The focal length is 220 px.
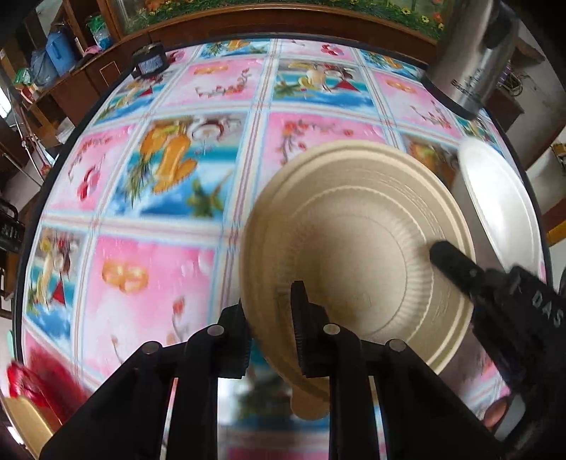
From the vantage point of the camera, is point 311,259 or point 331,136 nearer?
point 311,259

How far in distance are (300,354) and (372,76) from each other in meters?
0.35

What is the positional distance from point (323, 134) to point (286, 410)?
0.753 ft

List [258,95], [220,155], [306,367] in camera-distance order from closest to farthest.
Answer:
[306,367]
[220,155]
[258,95]

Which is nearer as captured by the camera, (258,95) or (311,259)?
(311,259)

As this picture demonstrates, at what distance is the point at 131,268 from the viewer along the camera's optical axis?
5.78 inches

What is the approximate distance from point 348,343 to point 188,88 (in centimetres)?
31.9

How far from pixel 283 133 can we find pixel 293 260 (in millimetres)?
125

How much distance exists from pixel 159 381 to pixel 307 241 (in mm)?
109

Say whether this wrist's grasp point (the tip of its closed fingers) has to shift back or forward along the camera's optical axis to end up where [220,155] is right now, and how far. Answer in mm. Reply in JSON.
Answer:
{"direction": "forward", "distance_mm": 52}

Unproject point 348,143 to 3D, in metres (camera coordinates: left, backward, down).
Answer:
(-0.048, -0.122, -0.055)

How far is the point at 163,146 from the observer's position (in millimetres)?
191

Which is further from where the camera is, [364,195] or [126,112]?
[126,112]

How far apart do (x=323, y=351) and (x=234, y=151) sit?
0.17 m

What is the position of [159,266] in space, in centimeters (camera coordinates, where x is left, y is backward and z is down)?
(8.5, -14.7, 2.6)

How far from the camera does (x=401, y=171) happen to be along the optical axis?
0.12 meters

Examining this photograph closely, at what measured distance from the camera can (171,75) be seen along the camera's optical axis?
0.26 metres

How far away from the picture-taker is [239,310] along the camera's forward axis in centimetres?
9.1

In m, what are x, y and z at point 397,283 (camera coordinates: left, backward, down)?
(-0.087, -0.131, 0.036)

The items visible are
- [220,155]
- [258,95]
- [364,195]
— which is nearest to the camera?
[364,195]

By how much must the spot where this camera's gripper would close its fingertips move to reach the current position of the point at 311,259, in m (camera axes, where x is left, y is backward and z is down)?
(-0.025, -0.003, -0.018)

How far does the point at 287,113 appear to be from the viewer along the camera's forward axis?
0.20 metres

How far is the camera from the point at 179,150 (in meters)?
0.19

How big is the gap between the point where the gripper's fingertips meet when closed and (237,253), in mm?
37

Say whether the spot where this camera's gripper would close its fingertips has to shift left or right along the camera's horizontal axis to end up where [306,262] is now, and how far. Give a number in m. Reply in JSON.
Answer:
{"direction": "right", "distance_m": 0.022}

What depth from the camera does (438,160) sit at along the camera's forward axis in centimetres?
18.0

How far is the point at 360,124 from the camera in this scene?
196 millimetres
